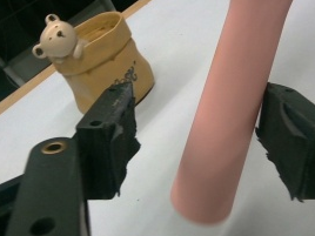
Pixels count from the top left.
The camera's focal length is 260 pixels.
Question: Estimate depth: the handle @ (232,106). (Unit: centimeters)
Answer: In this image, the depth of the handle @ (232,106) is roughly 9cm.

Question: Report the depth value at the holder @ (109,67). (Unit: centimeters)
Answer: The distance from the camera to the holder @ (109,67) is 23cm.

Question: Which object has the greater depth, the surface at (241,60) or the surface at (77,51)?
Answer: Out of the surface at (241,60) and the surface at (77,51), the one further from the camera is the surface at (77,51).

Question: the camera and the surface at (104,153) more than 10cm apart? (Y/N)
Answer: N

